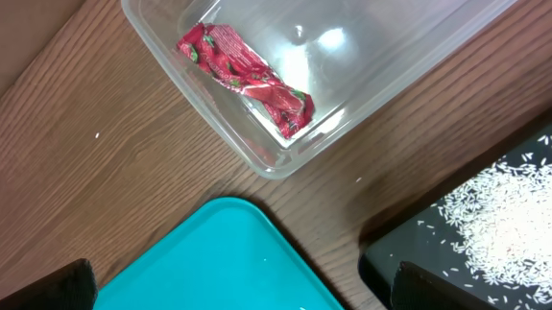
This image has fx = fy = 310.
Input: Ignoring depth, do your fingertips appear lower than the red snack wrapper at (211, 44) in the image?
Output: Yes.
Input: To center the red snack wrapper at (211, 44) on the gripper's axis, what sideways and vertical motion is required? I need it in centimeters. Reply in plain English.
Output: The sideways and vertical offset from the gripper's axis to the red snack wrapper at (211, 44) is 2.8 centimeters to the left and 5.3 centimeters up.
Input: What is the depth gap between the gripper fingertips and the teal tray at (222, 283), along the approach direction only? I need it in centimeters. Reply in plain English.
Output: The fingertips would come level with the teal tray at (222, 283) after a forward move of 19.4 centimeters.
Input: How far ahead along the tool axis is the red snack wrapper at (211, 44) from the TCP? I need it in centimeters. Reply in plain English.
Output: The along-axis distance from the fingertips to the red snack wrapper at (211, 44) works out to 22.0 centimeters.
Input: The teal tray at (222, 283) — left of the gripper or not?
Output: yes
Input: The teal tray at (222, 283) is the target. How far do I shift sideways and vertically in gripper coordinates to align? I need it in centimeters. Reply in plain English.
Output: In the tool frame, pointing the fingers straight at the teal tray at (222, 283) calls for a shift of 2.4 centimeters to the left and 20.0 centimeters down.
